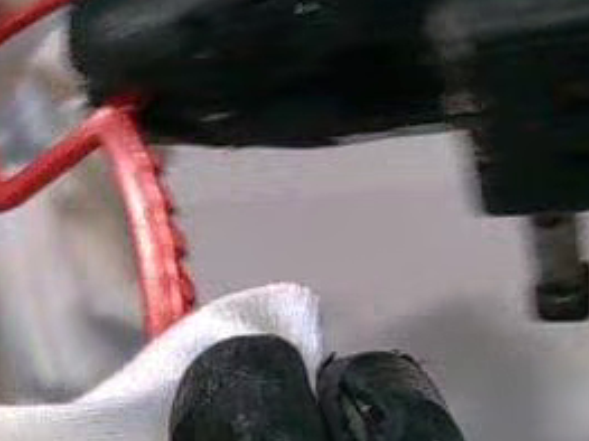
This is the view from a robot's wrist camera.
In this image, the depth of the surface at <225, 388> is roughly 7.9 cm.
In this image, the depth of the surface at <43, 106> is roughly 18.6 cm.
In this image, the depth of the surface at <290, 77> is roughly 14.2 cm.
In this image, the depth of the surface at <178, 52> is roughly 13.9 cm.
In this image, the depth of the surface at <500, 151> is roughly 11.9 cm.
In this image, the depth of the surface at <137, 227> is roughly 12.7 cm.
